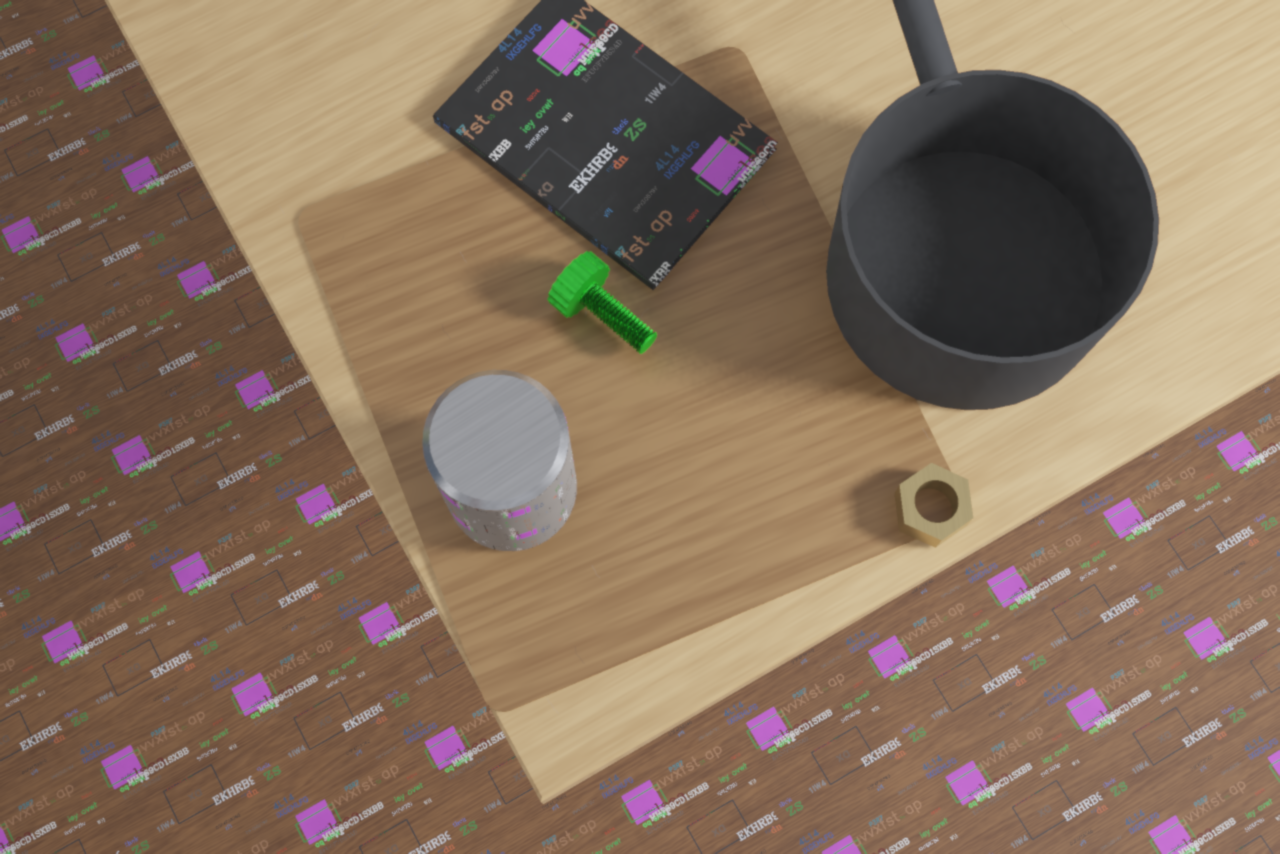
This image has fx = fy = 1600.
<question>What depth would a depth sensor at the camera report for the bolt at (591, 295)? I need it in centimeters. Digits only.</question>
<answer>91.6</answer>
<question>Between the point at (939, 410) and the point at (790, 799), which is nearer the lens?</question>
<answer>point at (939, 410)</answer>
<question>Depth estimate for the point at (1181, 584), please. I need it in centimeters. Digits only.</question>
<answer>173.3</answer>
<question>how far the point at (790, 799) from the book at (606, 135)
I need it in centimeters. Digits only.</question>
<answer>92.5</answer>
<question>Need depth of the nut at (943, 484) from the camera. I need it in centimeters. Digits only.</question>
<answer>89.5</answer>
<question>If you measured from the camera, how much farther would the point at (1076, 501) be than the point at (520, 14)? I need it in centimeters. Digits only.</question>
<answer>76.1</answer>
